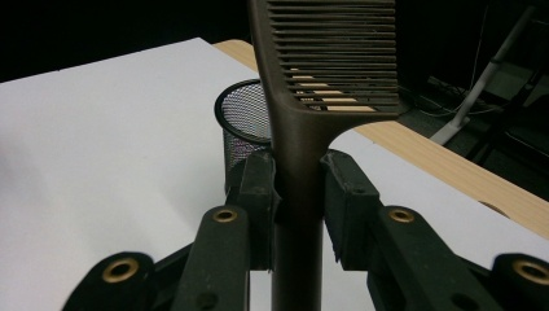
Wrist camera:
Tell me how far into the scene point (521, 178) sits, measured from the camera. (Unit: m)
1.26 metres.
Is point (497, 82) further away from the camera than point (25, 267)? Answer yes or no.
Yes.
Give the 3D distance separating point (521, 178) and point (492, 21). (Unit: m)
0.75 metres.
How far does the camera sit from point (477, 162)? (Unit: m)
1.28 metres.
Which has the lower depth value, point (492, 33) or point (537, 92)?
Point (537, 92).
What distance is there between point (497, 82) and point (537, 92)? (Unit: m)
0.16 metres.
